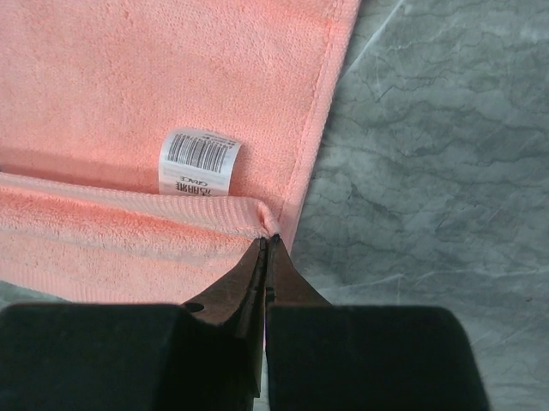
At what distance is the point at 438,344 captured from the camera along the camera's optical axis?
3.1 cm

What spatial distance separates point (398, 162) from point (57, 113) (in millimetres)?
155

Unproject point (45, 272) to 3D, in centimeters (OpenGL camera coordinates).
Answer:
(-13.1, -3.8, -18.6)

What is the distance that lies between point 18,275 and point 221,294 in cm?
17.1

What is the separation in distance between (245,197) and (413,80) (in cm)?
8.4

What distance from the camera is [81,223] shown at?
16.2 cm

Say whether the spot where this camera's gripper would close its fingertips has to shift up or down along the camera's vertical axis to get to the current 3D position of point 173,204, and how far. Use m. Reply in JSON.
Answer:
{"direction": "up", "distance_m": 0.018}

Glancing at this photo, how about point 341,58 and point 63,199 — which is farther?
point 63,199

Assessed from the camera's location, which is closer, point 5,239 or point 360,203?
point 360,203

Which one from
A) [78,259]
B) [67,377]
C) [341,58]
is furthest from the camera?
[78,259]

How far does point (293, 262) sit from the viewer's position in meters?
0.169

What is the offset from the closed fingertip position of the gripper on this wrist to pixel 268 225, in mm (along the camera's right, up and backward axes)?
(0, 9, 4)

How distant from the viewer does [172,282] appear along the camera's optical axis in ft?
0.573

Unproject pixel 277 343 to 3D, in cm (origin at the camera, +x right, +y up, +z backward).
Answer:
(0.0, -1.3, -3.2)

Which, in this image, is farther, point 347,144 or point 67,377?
point 347,144

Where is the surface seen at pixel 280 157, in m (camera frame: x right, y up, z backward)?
(0.000, 0.020, -0.146)

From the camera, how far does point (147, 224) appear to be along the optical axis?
0.520 feet

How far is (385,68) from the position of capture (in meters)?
0.135

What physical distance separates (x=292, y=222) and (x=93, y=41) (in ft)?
0.377

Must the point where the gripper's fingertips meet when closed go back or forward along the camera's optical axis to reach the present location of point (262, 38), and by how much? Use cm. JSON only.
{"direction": "back", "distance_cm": 1.8}

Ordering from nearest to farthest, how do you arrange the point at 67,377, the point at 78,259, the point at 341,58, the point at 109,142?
the point at 67,377, the point at 341,58, the point at 109,142, the point at 78,259

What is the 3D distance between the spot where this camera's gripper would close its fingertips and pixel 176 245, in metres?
0.045

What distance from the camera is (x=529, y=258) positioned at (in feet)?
0.507

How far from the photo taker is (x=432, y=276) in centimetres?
16.3

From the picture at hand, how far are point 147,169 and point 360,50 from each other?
0.106m

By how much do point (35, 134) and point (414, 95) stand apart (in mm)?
173

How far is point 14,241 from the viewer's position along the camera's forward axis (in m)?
0.180
